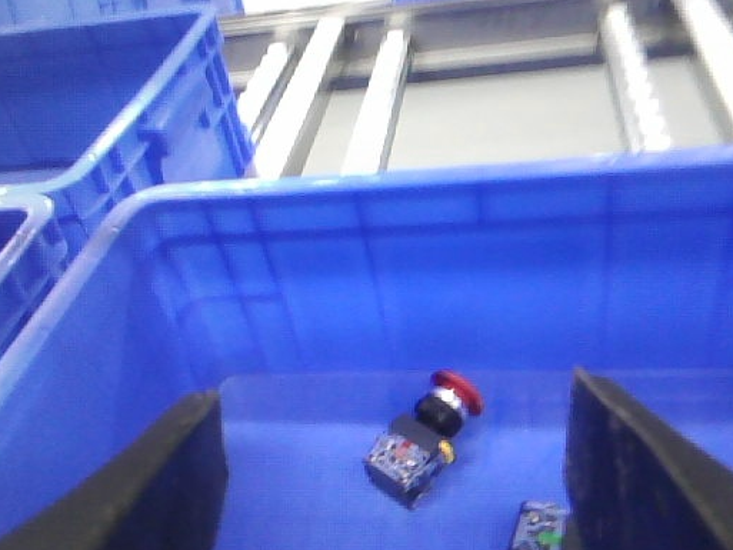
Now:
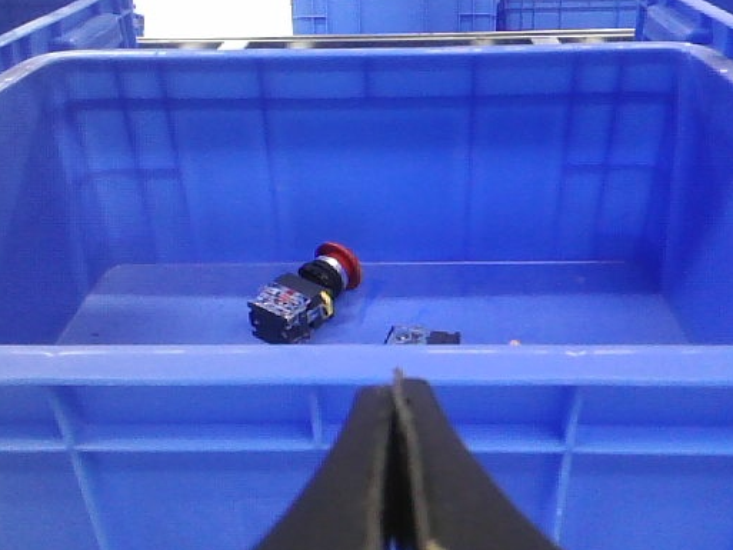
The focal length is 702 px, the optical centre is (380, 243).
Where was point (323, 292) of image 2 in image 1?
[442, 442]
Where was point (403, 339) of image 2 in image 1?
[536, 524]
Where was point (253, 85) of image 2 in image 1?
[352, 215]
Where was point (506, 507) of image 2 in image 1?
on the gripper
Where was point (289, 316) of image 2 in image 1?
[407, 480]
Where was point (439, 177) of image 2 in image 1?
[569, 294]
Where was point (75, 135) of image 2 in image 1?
[171, 271]
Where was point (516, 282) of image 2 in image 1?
[664, 402]
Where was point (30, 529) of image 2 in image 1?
out of view
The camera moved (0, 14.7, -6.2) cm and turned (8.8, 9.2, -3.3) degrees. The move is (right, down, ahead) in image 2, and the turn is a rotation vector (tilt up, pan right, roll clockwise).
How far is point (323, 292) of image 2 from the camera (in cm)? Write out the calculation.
Same point in image 1: (442, 442)
Lens distortion: small
With the camera's turn undone = (442, 442) rotated by (-8.8, -9.2, 3.3) degrees = (314, 565)
Disparity in y = 565 - 292 = 273 px
Pixels from centre = 565 - 243 = 322 px
Depth = (focal length * move down - pixels from centre * move ahead) / disparity = (702 * 14.7 - 322 * (-6.2)) / 273 = (10319.4 - (-1996.4)) / 273 = 12315.8 / 273 = 45.1 cm
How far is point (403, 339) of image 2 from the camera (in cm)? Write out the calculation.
Same point in image 1: (536, 524)
Lens distortion: small
With the camera's turn undone = (536, 524) rotated by (-8.8, -9.2, 3.3) degrees = (408, 657)
Disparity in y = 657 - 339 = 318 px
Pixels from centre = 657 - 243 = 414 px
Depth = (focal length * move down - pixels from centre * move ahead) / disparity = (702 * 14.7 - 414 * (-6.2)) / 318 = (10319.4 - (-2566.8)) / 318 = 12886.2 / 318 = 40.5 cm
